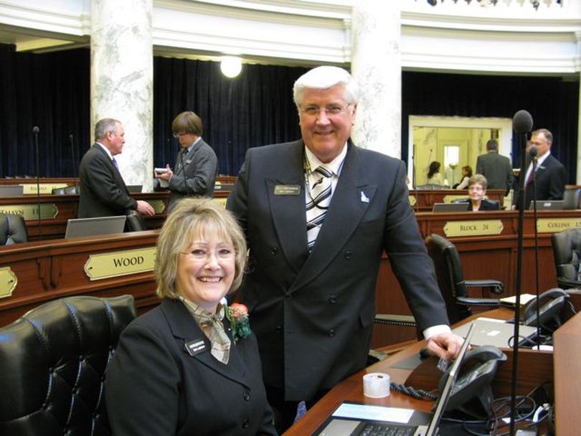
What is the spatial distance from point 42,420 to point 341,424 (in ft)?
2.06

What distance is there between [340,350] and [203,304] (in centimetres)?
46

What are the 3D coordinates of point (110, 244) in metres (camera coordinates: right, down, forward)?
(-0.85, 0.13, 3.22)

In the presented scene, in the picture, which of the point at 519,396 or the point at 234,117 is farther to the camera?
the point at 234,117

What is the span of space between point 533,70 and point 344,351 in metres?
9.93

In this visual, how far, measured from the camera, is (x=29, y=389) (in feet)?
4.45

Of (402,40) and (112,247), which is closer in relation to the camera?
(112,247)

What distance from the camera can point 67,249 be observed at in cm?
301

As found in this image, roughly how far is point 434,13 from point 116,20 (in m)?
5.01

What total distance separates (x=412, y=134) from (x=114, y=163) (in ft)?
30.1

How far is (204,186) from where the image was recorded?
4.86m

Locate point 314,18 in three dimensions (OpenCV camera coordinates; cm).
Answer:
(33, -274, 935)

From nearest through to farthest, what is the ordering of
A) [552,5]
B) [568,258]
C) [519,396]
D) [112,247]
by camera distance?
[519,396]
[112,247]
[568,258]
[552,5]

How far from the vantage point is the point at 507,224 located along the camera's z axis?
5430 millimetres

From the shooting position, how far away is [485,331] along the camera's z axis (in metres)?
2.27

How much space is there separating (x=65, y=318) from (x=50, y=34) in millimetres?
6987

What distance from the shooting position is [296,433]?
146 centimetres

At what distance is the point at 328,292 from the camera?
6.07 ft

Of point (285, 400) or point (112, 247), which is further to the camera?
point (112, 247)

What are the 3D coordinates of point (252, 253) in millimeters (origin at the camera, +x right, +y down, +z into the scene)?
(-110, 102, 1960)

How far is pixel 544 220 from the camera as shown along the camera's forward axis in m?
5.53

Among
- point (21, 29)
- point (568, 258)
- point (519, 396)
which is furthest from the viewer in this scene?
point (21, 29)

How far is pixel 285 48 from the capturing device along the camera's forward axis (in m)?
9.24
